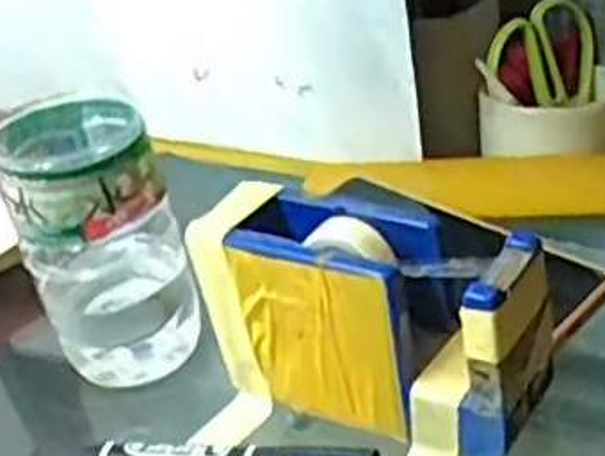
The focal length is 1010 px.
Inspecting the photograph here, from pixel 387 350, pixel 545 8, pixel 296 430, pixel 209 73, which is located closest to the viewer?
pixel 387 350

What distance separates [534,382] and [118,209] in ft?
0.58

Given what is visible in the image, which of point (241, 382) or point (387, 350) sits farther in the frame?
point (241, 382)

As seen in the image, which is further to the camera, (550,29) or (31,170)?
(550,29)

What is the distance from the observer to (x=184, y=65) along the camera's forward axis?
0.64 meters

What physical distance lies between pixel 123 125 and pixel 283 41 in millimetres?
165

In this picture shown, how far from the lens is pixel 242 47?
23.94 inches

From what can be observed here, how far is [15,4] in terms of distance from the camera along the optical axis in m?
0.67

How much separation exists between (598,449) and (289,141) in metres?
0.27

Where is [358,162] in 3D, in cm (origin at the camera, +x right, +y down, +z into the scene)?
(3.3, -3.8, 59.7)

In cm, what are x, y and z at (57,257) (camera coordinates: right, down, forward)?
(-10.1, 1.2, 42.6)

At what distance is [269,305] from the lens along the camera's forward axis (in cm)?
39.4

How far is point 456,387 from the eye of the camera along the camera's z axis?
0.36m

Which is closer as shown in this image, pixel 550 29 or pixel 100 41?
pixel 550 29

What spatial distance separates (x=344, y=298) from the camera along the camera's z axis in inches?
14.54

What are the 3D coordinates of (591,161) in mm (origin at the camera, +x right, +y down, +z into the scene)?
(160, -37, 548)

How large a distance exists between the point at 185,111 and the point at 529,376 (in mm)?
359

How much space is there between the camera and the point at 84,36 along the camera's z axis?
66.2 centimetres

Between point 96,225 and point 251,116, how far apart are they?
0.785 feet

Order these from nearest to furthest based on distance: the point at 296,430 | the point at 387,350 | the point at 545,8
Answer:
the point at 387,350, the point at 296,430, the point at 545,8

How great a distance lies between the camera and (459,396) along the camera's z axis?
0.36 meters

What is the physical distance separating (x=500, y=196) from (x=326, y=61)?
12.6 centimetres

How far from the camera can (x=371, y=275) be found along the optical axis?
0.36 m
